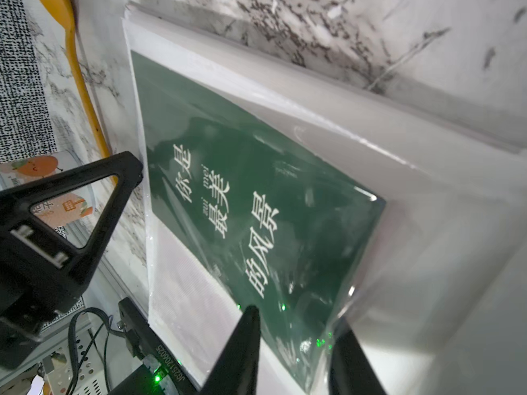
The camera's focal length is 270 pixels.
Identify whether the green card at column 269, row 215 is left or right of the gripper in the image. left
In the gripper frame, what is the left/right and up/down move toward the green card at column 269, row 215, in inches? left 0.4 in, then up 0.9 in
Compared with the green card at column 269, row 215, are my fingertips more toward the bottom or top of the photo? bottom
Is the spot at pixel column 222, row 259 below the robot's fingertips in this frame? no
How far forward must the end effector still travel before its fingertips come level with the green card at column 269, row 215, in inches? ~1.1 in
